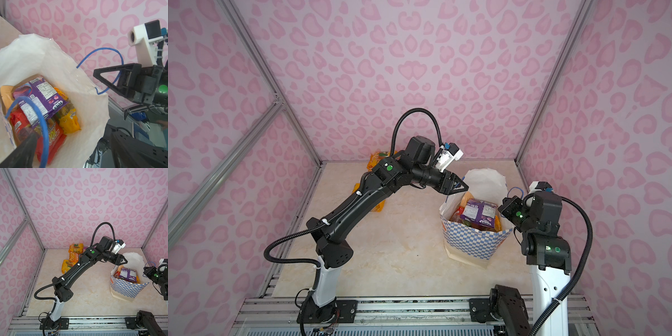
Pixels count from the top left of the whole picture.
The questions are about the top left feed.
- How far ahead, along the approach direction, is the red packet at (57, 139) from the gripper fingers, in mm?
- Approx. 150 mm.
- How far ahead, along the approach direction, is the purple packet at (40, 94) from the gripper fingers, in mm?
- Approx. 206 mm.
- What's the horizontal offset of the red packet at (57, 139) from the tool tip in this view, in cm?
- That's 5.2 cm left.
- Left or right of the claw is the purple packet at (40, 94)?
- It's left for the purple packet at (40, 94).
